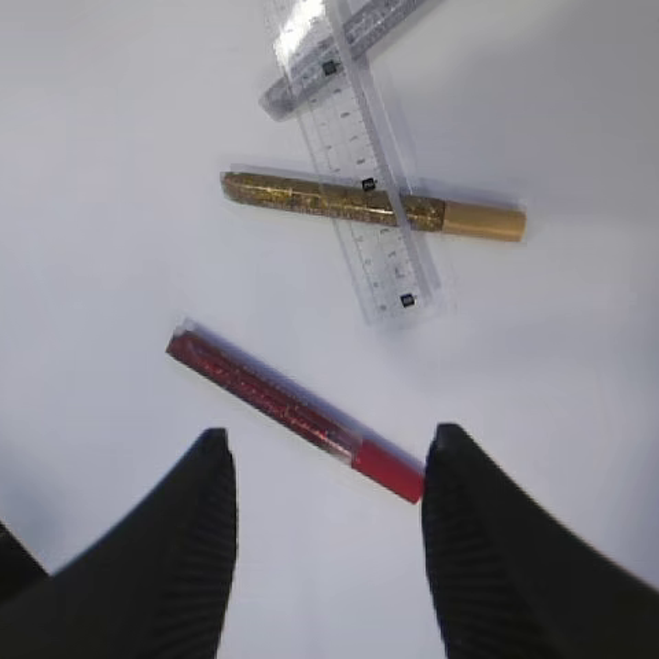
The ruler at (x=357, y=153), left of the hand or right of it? right
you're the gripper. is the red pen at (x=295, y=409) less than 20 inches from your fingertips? Yep.
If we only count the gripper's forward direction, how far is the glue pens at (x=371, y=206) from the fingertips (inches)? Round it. 7
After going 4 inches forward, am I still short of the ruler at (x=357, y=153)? Yep.
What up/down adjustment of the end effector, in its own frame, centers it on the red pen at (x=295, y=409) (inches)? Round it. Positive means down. +4
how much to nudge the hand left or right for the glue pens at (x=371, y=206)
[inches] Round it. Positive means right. +1
